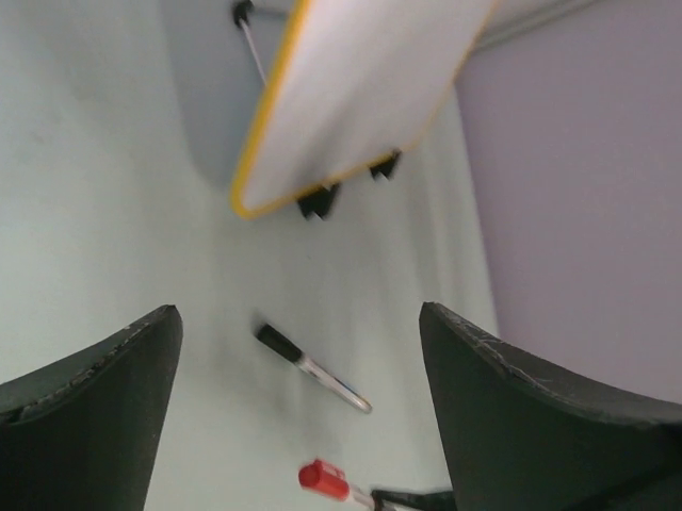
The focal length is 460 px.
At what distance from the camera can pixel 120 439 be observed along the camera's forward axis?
3.82 inches

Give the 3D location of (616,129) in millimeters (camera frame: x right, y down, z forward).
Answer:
(450, -207, 786)

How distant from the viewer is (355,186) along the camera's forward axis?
45.0 cm

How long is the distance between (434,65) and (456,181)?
14.76 inches

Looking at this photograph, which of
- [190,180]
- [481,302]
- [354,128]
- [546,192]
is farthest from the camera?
[546,192]

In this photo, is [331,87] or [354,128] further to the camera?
[354,128]

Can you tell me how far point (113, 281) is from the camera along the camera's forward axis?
0.684 ft

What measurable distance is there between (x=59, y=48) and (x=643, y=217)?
81.8cm

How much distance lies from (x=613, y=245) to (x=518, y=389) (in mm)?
800

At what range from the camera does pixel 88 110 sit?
0.701 ft

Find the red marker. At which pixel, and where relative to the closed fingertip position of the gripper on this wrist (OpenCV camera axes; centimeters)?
(326, 478), offset (0.7, 8.8, 7.2)

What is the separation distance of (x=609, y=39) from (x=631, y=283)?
1.347ft

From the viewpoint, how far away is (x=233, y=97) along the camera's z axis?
0.31 meters

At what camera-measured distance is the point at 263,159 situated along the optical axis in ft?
0.80

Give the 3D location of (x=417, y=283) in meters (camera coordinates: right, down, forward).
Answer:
(0.087, 0.033, 0.541)

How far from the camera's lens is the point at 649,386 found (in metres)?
0.73

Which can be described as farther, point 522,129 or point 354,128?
point 522,129

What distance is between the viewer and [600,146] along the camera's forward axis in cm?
79.6
